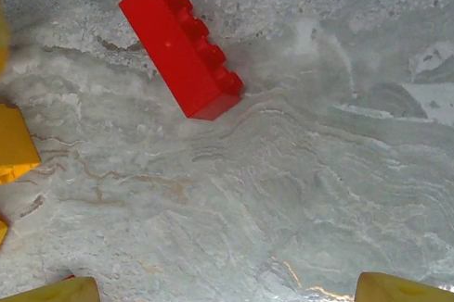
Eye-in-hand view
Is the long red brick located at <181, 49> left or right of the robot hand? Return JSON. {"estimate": "left"}
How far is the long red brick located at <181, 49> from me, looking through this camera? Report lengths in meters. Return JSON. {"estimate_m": 0.155}
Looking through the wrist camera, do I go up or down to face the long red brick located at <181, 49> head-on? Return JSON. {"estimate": "up"}
